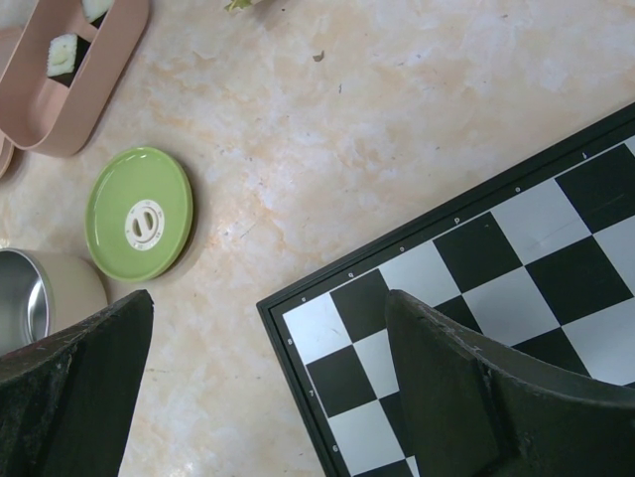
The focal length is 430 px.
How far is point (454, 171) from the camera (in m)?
0.272
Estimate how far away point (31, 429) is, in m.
0.075
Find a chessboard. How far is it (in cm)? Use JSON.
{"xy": [553, 258], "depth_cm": 22.7}
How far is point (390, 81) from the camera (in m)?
0.296
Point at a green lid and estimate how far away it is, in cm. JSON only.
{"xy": [138, 218], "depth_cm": 36.5}
